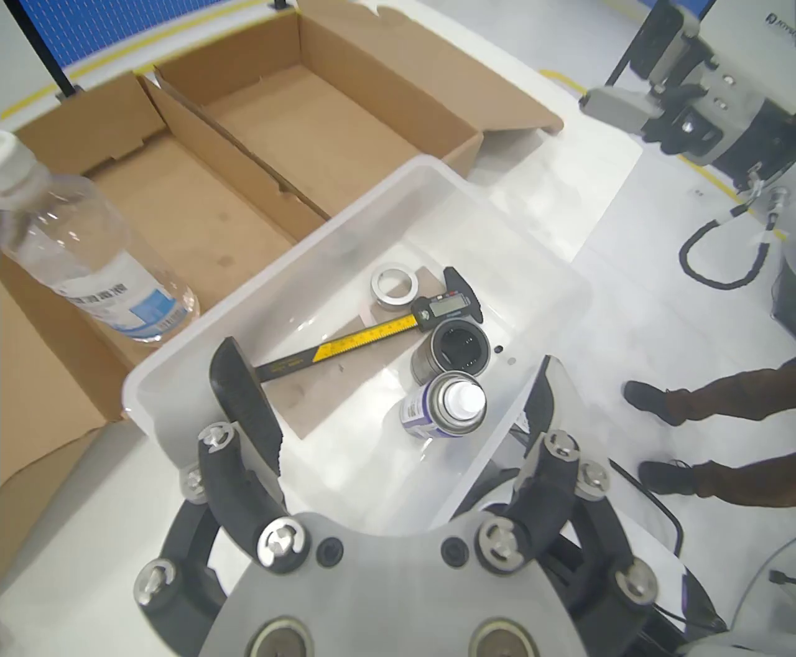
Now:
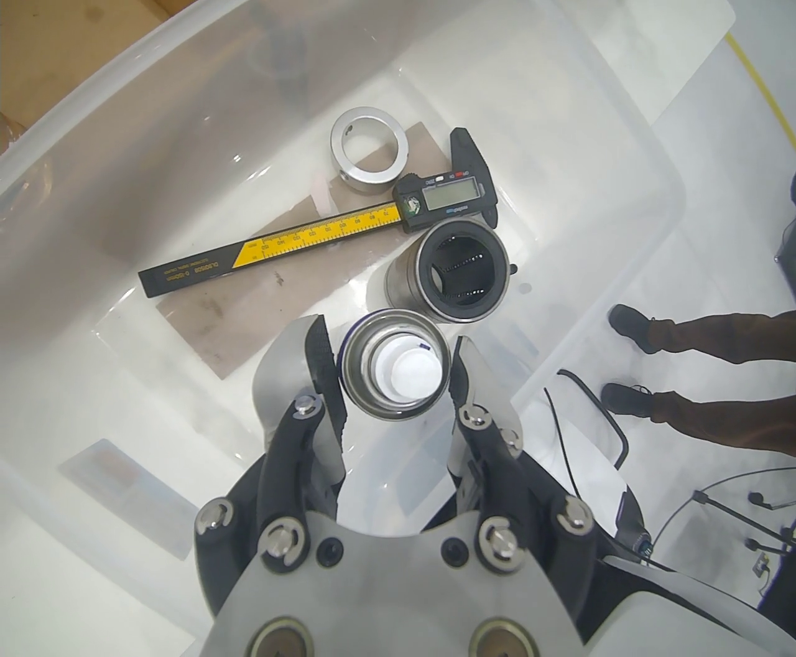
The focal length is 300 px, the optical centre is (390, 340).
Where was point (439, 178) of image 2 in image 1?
[439, 297]
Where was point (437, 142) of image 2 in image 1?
[436, 276]
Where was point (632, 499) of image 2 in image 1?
[695, 583]
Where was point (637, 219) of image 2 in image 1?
[567, 306]
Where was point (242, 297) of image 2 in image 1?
[317, 382]
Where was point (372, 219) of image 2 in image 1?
[399, 325]
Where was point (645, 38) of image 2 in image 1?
[568, 188]
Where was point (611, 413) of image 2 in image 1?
[655, 494]
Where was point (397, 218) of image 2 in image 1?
[414, 323]
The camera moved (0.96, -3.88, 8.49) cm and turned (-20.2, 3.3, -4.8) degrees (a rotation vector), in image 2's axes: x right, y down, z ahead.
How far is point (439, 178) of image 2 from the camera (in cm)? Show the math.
Same point in image 1: (439, 297)
Lens distortion: small
With the camera's turn undone = (439, 297) rotated by (20.2, -3.3, 4.8) degrees = (435, 183)
Disparity in y = 183 - 178 = 5 px, too small to triangulate
Depth ≈ 19.6 cm
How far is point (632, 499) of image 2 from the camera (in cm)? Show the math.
Same point in image 1: (695, 583)
Lens distortion: too large to triangulate
Depth ≈ 71.0 cm
